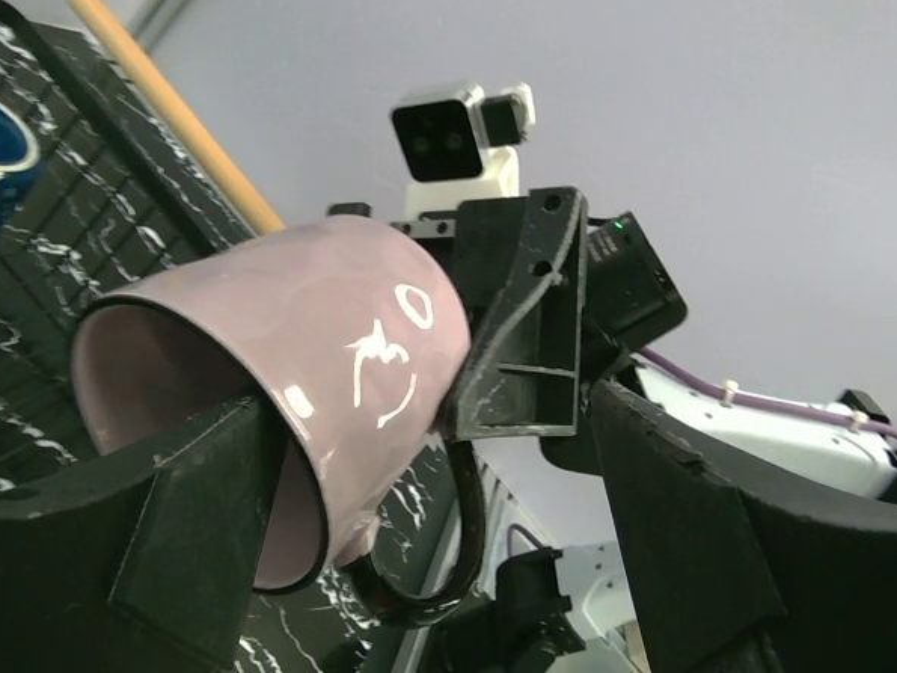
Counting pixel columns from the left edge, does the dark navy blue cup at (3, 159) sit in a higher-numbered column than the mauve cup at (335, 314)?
no
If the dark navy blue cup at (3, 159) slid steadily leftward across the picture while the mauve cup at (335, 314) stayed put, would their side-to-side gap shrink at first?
no
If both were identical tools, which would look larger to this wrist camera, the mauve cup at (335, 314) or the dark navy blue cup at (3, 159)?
the mauve cup
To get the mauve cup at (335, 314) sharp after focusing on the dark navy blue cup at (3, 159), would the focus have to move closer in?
yes
